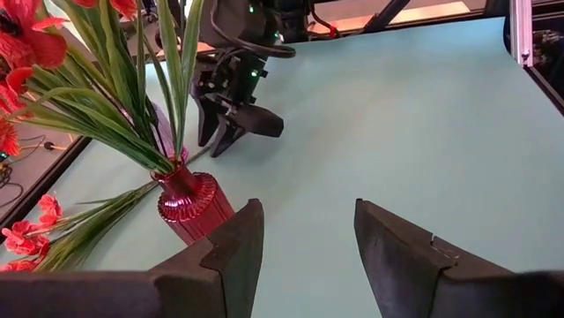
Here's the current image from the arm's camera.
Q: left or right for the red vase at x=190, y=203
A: left
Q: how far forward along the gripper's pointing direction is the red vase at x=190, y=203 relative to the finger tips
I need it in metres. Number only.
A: 0.129
